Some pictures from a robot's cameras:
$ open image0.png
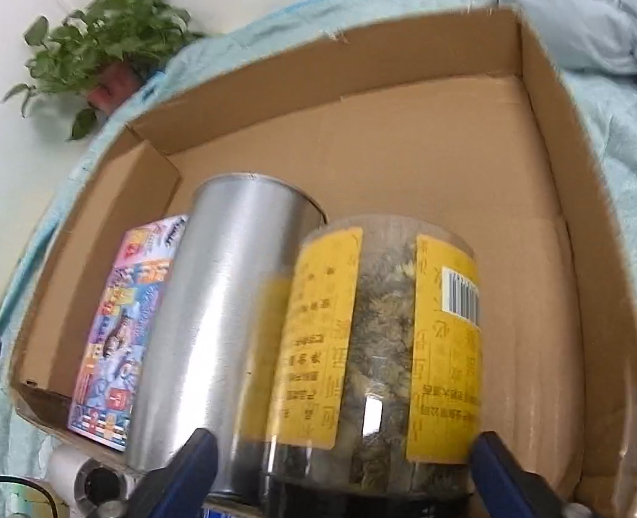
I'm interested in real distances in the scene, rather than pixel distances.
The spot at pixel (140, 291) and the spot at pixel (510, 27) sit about 36.3 centimetres from each other.
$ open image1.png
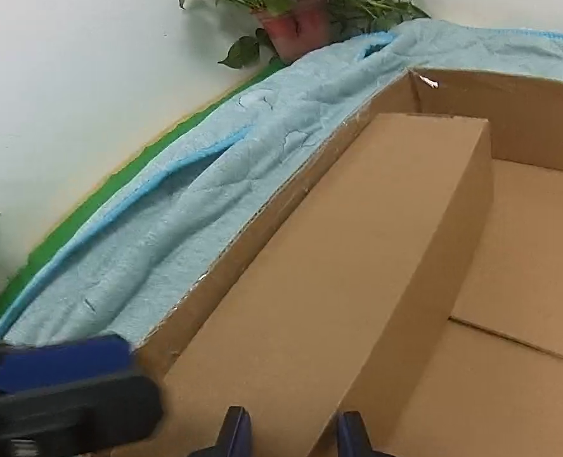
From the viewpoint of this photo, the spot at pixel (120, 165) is 68.0 centimetres away.
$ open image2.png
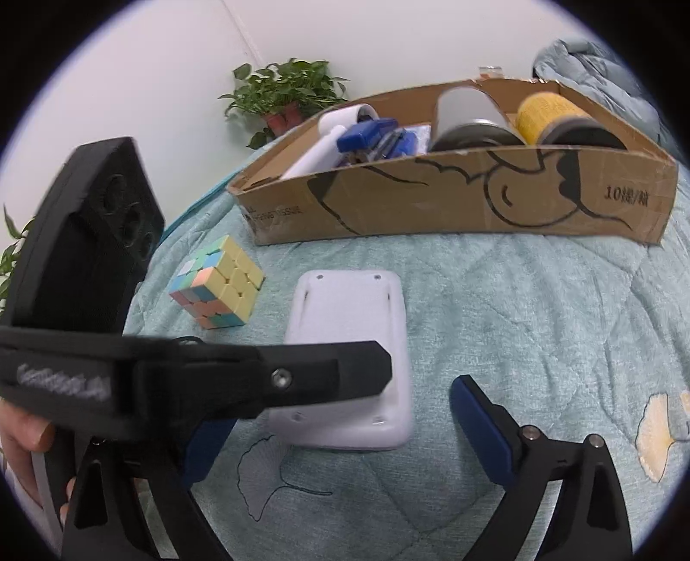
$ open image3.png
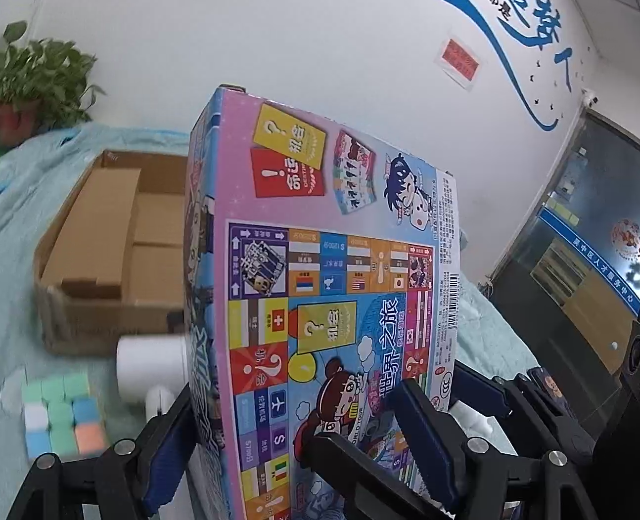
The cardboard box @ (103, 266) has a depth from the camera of 22.3 centimetres.
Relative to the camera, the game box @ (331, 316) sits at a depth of 10.5 centimetres.
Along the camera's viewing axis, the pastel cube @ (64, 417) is 12.0 centimetres out.
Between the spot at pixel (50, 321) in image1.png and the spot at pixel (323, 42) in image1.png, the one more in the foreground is the spot at pixel (50, 321) in image1.png.
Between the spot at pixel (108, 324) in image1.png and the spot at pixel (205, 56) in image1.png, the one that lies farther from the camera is the spot at pixel (205, 56) in image1.png.
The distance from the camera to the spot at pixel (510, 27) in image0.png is 23.9 centimetres.
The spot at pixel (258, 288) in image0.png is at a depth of 16.0 centimetres.
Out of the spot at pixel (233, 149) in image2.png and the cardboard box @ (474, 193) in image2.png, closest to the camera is the cardboard box @ (474, 193) in image2.png.
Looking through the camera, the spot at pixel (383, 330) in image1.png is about 13.2 centimetres away.
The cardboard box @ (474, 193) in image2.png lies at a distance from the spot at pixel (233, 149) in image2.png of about 94.5 centimetres.
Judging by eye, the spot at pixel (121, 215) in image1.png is 38.6 centimetres from the camera.
